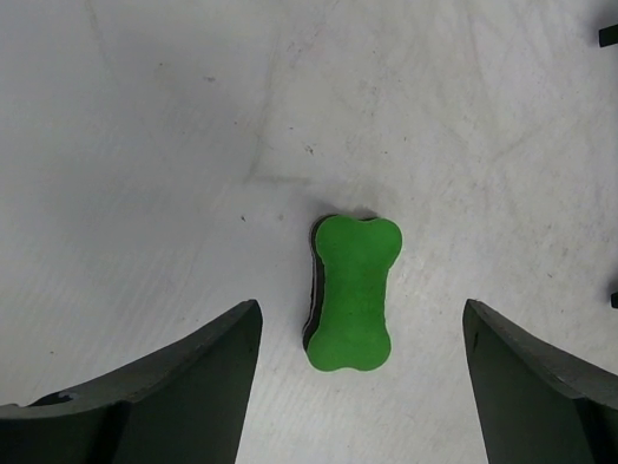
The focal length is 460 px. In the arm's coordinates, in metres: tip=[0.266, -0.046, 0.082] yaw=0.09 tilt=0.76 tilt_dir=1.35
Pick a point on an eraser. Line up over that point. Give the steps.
Eraser: pixel (353, 295)
Spot straight below the gripper: (326, 275)
Offset right in the image ≈ 0.012 m
Offset up in the image ≈ -0.010 m
Image right, in the arm's axes = (cos(yaw), sin(yaw)) = (cos(0.09), sin(0.09)) = (0.996, 0.090)
Image up, in the arm's axes = (-sin(yaw), cos(yaw)) = (-0.090, 0.996)
Move = offset right * image right + offset up * image up = 0.012 * (0.996, 0.090) + (-0.010) * (-0.090, 0.996) = (0.013, -0.009) m
Target = tip + move = (0.266, -0.046) + (0.013, -0.009) = (0.279, -0.055) m
Distance to move = sqrt(0.013^2 + (-0.009)^2) = 0.016 m
Lined up before moving (within 0.02 m)? 0.016 < 0.02, so yes
